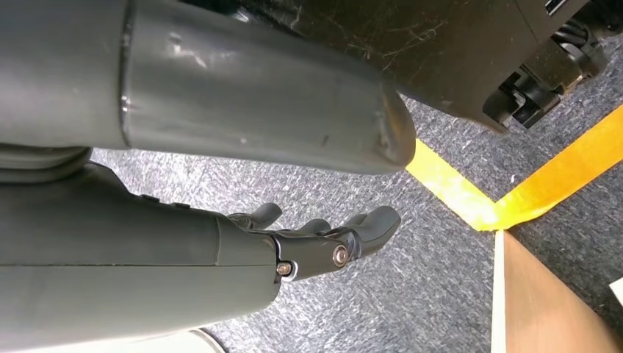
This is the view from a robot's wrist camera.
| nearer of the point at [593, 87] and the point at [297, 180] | the point at [593, 87] |
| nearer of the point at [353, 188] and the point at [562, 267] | the point at [562, 267] |
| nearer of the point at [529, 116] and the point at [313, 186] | the point at [529, 116] |
